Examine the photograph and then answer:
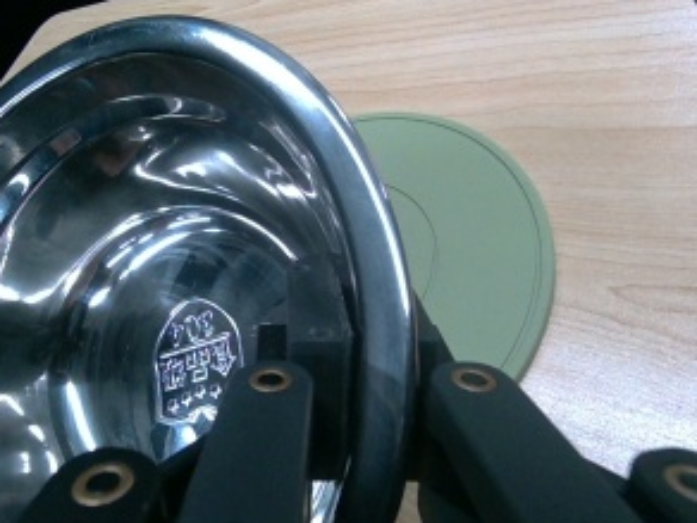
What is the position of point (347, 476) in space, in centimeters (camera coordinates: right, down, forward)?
(0.0, 3.1, 7.5)

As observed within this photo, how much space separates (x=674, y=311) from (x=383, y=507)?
5.01 inches

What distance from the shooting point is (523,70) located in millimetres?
226

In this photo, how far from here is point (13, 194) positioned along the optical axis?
0.512 feet

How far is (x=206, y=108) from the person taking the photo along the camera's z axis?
0.130m

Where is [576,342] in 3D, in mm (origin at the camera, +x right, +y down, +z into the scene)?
(69, 25, 167)

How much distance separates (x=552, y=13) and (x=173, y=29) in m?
0.189

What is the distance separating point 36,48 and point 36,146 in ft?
1.324

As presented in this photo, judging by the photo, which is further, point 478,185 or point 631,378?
point 478,185

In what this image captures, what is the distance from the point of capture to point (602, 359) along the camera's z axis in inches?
6.37

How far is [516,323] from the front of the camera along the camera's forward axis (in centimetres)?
17.2

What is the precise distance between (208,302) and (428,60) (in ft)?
0.530

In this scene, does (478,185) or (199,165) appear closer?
(199,165)

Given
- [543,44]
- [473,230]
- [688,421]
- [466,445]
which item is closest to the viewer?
[466,445]

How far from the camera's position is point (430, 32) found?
0.259m

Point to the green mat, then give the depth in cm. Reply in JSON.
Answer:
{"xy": [476, 242], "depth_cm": 19.1}

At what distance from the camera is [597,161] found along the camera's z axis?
0.635 feet

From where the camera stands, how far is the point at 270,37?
0.312 meters

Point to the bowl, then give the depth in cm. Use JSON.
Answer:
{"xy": [122, 304], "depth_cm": 16.7}
